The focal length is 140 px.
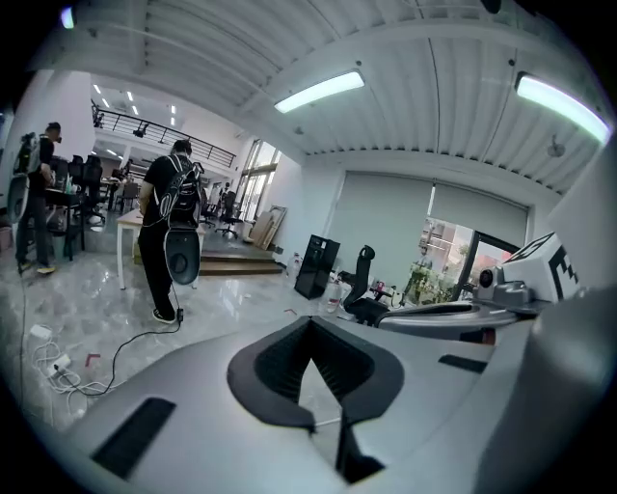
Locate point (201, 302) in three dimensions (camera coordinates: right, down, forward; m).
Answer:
(-1.233, 0.654, 1.394)

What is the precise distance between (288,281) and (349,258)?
125.2 cm

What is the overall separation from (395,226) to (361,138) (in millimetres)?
1654

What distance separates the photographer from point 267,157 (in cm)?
519.4

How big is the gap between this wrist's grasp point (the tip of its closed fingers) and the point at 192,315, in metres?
1.709

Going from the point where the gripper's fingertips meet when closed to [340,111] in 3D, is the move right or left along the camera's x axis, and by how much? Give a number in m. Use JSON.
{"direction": "right", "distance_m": 0.445}

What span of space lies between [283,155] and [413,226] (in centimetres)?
396.4

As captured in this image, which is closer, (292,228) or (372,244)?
(372,244)

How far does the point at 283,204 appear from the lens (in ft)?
12.423

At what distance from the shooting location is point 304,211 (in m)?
3.357

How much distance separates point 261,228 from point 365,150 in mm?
3115

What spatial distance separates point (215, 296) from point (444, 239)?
3.493 metres

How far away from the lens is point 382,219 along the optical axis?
8.109ft

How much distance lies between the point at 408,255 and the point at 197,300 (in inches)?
122.21

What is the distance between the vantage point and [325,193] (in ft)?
9.976

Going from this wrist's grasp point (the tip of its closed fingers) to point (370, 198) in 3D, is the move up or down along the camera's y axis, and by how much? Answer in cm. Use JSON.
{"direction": "up", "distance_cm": 97.4}

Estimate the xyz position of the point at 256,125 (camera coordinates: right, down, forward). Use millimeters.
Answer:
(-993, -2289, 2225)

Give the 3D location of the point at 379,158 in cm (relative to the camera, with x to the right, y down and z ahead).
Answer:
(126.4, -157.0, 224.4)

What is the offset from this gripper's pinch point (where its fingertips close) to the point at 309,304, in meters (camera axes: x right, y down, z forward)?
(0.006, 0.897, 2.149)

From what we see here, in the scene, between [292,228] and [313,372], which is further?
[292,228]

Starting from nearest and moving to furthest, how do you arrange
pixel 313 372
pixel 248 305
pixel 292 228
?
pixel 313 372 < pixel 248 305 < pixel 292 228

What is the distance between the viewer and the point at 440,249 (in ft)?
6.294

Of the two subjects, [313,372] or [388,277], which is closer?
[313,372]

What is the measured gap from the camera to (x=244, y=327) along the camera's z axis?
1.319 meters

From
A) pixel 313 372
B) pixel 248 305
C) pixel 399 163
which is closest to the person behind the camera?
pixel 313 372

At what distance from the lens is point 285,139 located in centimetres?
275.4

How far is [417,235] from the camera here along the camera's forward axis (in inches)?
82.56
